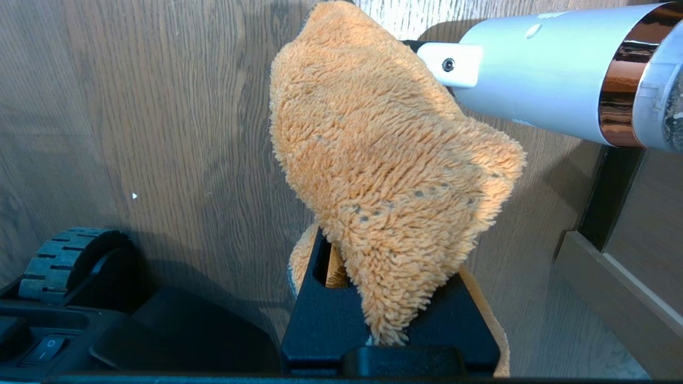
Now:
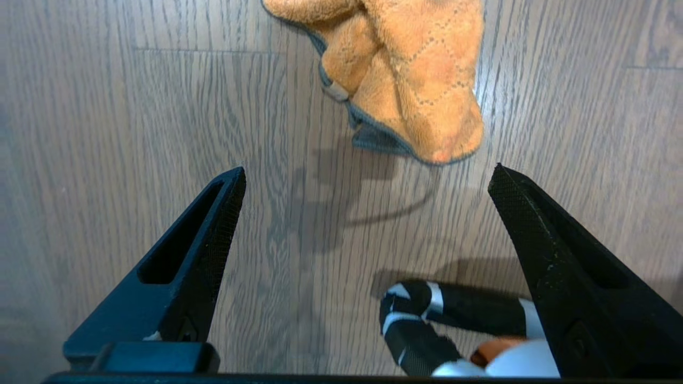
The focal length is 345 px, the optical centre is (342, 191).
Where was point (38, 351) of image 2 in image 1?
[68, 159]
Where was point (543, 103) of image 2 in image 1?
out of view
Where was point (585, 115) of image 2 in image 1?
out of view
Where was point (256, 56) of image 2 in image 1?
out of view
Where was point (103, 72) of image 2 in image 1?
out of view
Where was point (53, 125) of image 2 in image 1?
out of view
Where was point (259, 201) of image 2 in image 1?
out of view
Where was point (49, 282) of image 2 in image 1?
[73, 81]
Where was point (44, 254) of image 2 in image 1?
[66, 50]
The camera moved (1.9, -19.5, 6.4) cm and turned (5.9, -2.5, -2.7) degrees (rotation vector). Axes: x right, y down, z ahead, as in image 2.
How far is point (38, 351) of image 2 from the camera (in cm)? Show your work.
In image 1: (68, 159)
Lens distortion: small
Without the rotation = (68, 159) rotated by (-5.9, 2.5, 2.7) degrees = (94, 183)
Parallax in y = 183 - 351 = -168 px
Pixels from centre = 183 - 191 = -8 px
Depth = (focal length * move down - pixels from centre * move ahead) / parallax = (345 * (-19.5) - (-8) * 6.4) / (-168) = (-6727.5 - (-51.2)) / (-168) = -6676.3 / (-168) = 39.7 cm
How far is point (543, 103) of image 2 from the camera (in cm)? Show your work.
In image 1: out of view, so can't triangulate
Depth by eye: about 26.6 cm
